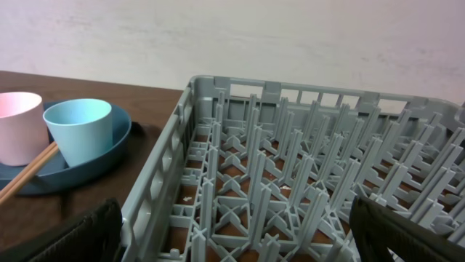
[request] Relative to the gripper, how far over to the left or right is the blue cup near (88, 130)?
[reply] Left by 17.2 centimeters
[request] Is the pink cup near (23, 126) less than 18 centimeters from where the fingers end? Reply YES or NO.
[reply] NO
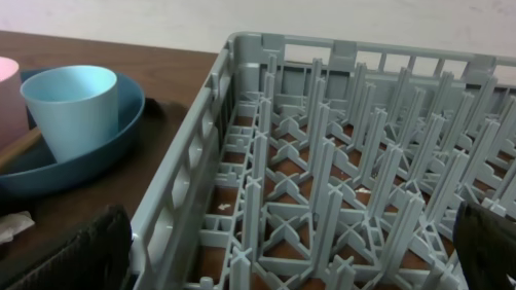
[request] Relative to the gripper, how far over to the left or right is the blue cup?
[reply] Left by 21.1 centimeters
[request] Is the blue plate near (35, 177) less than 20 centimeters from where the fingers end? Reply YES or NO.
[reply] NO
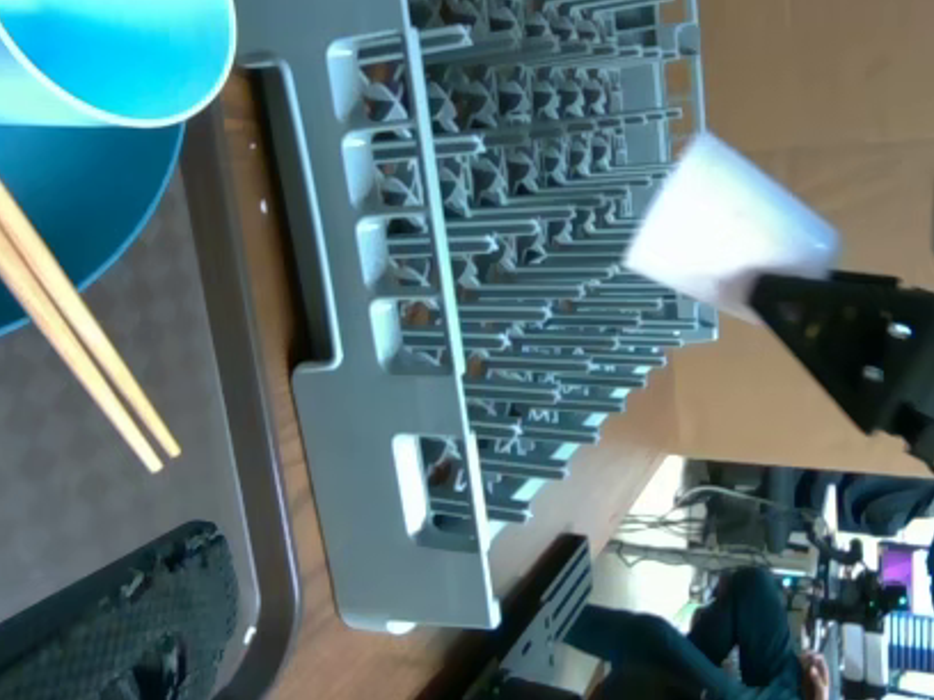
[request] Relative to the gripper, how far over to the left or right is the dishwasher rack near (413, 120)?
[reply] Left by 7.1 centimeters
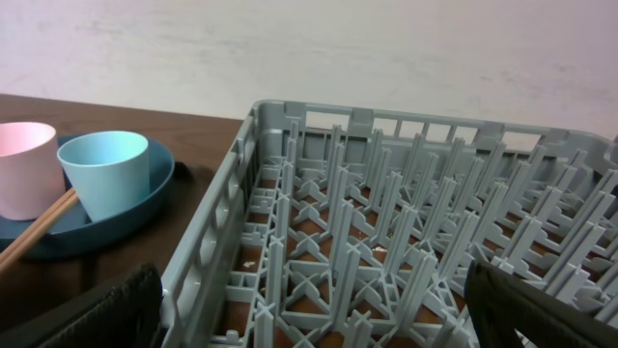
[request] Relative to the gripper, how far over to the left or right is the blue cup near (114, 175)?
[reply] Left by 17.4 centimeters
